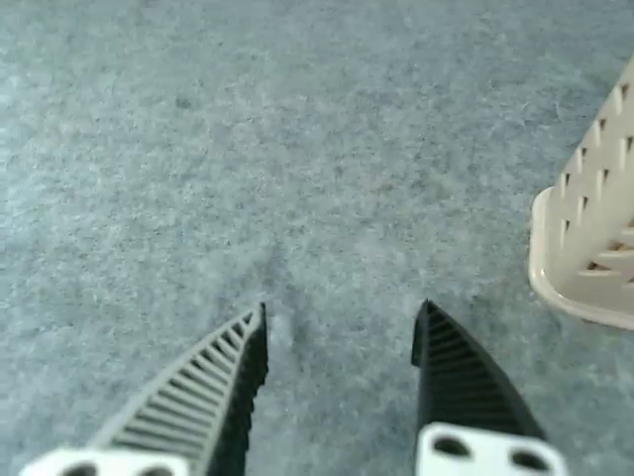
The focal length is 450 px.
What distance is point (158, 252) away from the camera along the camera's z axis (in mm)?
223

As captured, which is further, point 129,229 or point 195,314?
point 129,229

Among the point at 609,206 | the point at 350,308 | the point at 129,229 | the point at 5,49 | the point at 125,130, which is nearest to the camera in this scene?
the point at 609,206

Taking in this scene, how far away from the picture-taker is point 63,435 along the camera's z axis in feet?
0.588

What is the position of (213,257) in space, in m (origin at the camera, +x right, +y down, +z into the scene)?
(-0.050, 0.009, 0.220)

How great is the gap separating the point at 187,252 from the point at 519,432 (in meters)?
0.177

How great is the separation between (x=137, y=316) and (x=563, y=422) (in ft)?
0.599

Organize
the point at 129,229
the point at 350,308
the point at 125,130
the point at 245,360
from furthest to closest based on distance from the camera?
1. the point at 125,130
2. the point at 129,229
3. the point at 350,308
4. the point at 245,360

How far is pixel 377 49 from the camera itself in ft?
1.006

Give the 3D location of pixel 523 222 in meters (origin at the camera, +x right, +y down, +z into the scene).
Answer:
(0.102, -0.008, 0.221)

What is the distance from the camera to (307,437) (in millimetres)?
173

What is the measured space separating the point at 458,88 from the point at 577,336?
16.4cm

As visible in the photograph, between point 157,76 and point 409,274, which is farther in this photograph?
point 157,76

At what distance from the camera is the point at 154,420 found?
83mm

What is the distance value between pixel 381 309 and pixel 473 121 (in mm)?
134

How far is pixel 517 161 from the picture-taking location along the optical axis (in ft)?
0.799

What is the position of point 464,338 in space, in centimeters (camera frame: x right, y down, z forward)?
(3.7, 2.4, 11.1)

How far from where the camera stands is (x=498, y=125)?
25.9cm

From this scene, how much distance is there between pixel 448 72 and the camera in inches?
11.34

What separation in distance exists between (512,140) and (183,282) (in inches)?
7.61

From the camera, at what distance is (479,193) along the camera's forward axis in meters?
0.232

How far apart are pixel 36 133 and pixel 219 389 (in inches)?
10.09

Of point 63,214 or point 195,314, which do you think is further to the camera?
point 63,214
